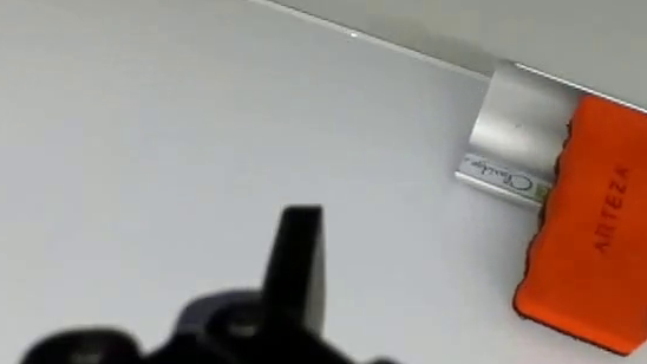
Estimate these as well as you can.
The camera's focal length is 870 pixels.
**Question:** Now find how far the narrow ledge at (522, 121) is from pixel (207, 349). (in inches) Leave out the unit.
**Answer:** 13.5

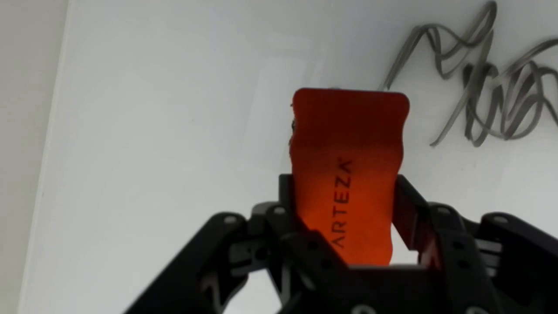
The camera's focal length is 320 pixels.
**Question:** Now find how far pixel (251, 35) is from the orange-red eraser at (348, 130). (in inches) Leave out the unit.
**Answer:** 5.4

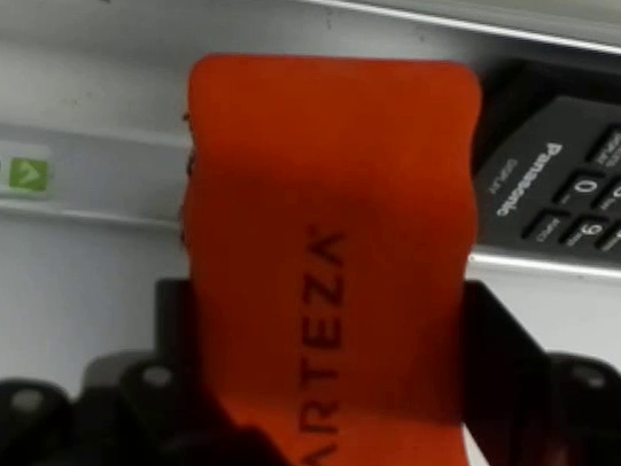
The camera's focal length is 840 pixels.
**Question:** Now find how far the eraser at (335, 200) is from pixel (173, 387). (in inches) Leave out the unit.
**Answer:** 2.2

